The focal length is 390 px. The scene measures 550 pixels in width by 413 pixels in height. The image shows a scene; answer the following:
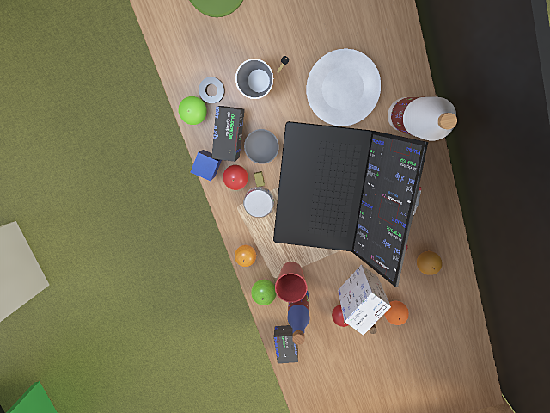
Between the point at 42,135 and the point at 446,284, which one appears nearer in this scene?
the point at 446,284

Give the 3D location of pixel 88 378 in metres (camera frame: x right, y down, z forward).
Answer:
(-1.109, 1.017, 2.285)

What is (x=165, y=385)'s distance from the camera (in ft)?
7.435

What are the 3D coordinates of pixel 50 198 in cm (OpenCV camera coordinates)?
(-116.1, -4.2, 199.1)

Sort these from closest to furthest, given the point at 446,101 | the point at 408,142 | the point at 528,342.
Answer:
the point at 446,101 < the point at 408,142 < the point at 528,342

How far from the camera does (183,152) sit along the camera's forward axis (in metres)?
1.886

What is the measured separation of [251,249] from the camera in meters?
1.103

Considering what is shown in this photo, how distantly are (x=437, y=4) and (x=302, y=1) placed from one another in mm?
316

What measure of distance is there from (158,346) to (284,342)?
1310 millimetres

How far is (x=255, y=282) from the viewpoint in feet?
3.745

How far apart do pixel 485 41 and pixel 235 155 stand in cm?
59.4

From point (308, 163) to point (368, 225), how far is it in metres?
0.233

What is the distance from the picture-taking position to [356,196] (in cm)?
107.0

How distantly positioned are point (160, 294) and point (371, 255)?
1444mm

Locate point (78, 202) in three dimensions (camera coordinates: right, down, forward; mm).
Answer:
(-1014, -20, 1989)

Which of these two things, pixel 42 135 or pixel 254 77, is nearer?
pixel 254 77

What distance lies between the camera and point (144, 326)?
7.108 feet

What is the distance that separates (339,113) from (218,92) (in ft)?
1.061

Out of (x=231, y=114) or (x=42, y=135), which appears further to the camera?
(x=42, y=135)

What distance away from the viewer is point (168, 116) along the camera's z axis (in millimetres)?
1843

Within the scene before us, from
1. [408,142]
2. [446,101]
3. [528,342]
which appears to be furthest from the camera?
[528,342]

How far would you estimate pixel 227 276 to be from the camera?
2.053 meters

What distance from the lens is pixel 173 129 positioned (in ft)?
6.098
